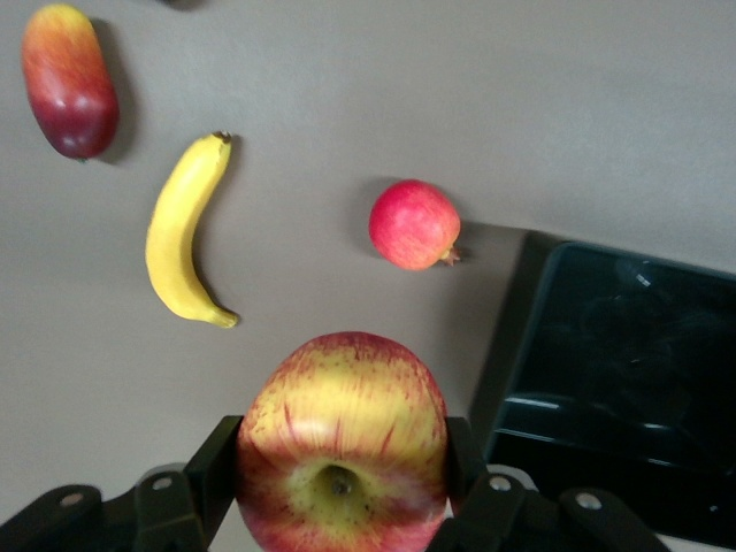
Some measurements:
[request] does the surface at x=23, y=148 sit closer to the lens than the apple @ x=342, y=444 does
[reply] no
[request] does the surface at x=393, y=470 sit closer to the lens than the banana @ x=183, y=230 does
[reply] yes
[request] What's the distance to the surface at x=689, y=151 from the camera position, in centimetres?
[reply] about 39.5 cm
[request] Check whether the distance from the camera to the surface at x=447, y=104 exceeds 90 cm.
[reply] no
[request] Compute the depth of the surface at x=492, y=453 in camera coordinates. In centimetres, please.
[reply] about 45.8 cm
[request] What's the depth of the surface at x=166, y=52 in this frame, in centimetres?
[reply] about 39.7 cm
